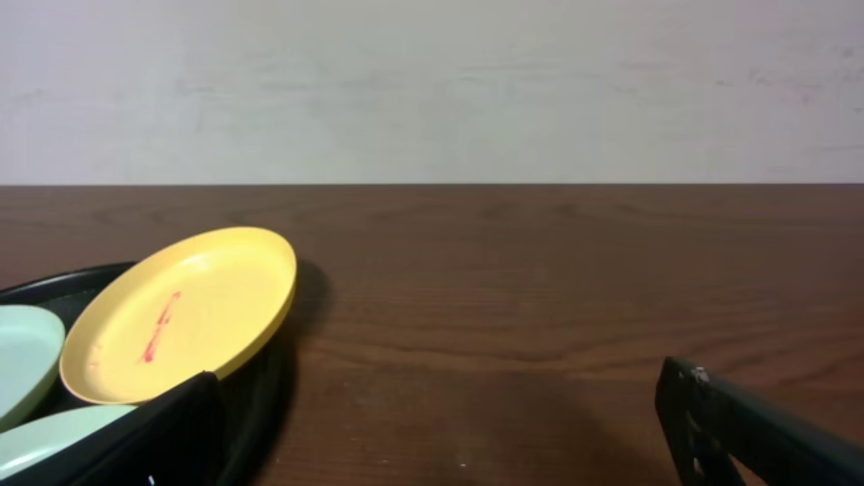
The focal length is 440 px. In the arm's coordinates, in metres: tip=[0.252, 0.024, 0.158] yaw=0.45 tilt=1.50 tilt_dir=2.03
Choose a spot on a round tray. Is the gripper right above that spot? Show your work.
Round tray: at (257, 386)
Where the gripper would land: below the picture
Error right in the picture ≈ -0.128 m
Error up in the picture ≈ 0.151 m
Picture right, in the arm's axes = (cos(yaw), sin(yaw)) = (cos(0.45), sin(0.45)) = (0.900, 0.435)
Picture up, in the arm's axes = (-sin(yaw), cos(yaw)) = (-0.435, 0.900)
Move = error right × picture right + error up × picture up = -0.128 × (0.900, 0.435) + 0.151 × (-0.435, 0.900) = (-0.181, 0.080) m
Target = tip + move = (0.252, 0.024) + (-0.181, 0.080) = (0.071, 0.104) m
Length of the move = √((-0.181)² + 0.080²) = 0.198 m
Lined up (within 0.02 m)? 0.198 ≥ 0.02, so no
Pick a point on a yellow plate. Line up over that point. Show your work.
Yellow plate: at (181, 319)
Where the gripper would land: below the picture
Error right in the picture ≈ -0.215 m
Error up in the picture ≈ 0.218 m
Picture right, in the arm's axes = (cos(yaw), sin(yaw)) = (cos(0.45), sin(0.45)) = (0.900, 0.435)
Picture up, in the arm's axes = (-sin(yaw), cos(yaw)) = (-0.435, 0.900)
Move = error right × picture right + error up × picture up = -0.215 × (0.900, 0.435) + 0.218 × (-0.435, 0.900) = (-0.288, 0.103) m
Target = tip + move = (0.252, 0.024) + (-0.288, 0.103) = (-0.036, 0.127) m
Length of the move = √((-0.288)² + 0.103²) = 0.306 m
Already lined up (within 0.02 m)? 0.306 ≥ 0.02, so no
